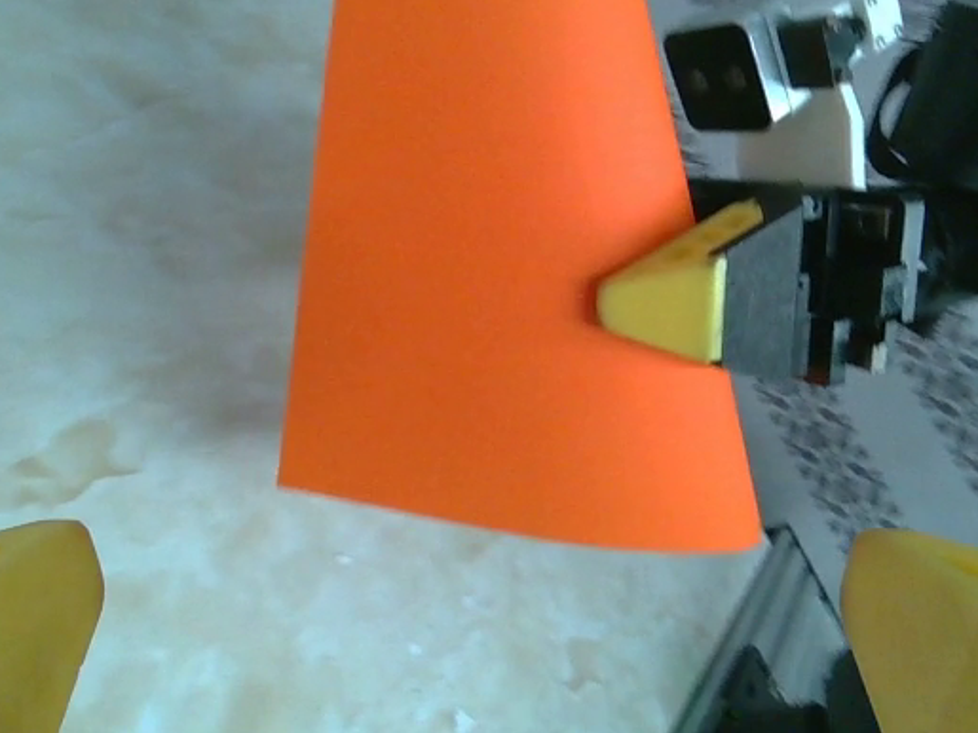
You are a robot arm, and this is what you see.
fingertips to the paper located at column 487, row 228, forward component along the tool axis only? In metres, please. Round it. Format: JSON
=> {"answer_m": 0.13}
